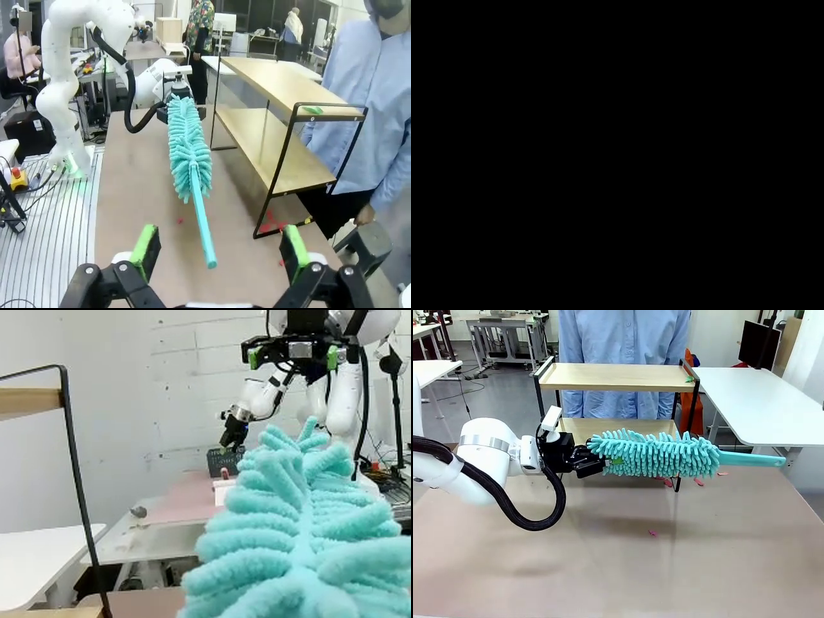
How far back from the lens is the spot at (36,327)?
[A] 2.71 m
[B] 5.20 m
[A]

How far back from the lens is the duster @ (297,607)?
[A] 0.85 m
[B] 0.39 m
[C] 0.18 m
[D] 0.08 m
[D]

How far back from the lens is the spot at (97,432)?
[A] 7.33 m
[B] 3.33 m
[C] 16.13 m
[B]

